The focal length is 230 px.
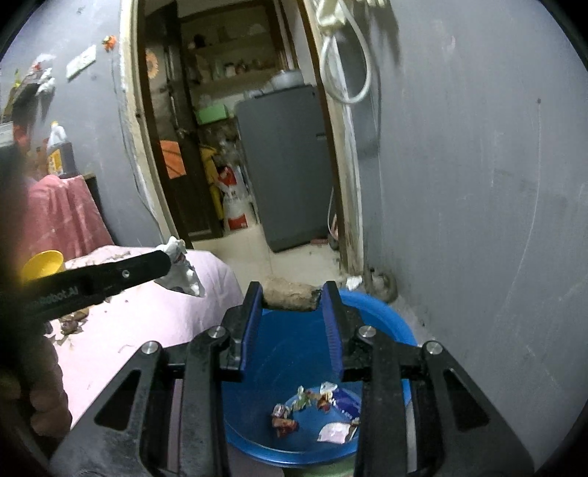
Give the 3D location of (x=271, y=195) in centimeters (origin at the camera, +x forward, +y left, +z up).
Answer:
(113.5, 9.4, 19.1)

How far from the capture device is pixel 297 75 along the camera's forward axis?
3.381ft

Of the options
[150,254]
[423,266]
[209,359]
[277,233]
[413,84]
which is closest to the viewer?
[209,359]

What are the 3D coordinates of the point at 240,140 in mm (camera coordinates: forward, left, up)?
(995, 233, 442)

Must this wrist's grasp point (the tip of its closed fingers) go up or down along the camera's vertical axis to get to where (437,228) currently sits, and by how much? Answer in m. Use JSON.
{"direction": "up", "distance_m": 0.049}

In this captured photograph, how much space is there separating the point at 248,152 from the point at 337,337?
105.7 centimetres

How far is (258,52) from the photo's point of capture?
1494 mm

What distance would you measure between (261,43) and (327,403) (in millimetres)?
2325

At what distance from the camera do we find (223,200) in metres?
1.644

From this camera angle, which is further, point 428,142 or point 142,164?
point 142,164

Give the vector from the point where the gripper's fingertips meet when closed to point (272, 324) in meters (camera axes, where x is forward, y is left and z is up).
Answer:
(0.219, 0.030, -0.113)

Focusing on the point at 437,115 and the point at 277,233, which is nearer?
the point at 437,115

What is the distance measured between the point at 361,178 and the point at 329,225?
18.89 inches

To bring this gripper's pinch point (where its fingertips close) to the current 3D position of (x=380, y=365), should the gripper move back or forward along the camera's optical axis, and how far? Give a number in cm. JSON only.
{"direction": "back", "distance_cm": 7.0}

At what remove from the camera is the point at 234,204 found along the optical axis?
1.640 meters

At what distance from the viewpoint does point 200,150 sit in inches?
57.12

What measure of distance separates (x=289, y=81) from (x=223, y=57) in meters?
1.026

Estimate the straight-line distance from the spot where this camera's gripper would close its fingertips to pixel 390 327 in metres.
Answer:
0.201

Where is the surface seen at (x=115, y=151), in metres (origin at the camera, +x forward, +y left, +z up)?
(0.592, 0.629, 0.294)

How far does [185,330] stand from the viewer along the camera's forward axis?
23.6 cm

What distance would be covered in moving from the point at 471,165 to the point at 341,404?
57.5 centimetres

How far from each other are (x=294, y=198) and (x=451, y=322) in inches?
36.19

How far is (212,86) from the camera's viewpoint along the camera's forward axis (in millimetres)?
1588

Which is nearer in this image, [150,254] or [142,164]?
[150,254]

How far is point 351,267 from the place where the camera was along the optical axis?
970mm

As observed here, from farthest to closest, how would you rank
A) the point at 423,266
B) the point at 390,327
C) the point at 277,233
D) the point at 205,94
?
the point at 205,94, the point at 277,233, the point at 423,266, the point at 390,327

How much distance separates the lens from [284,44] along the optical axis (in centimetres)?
141.3
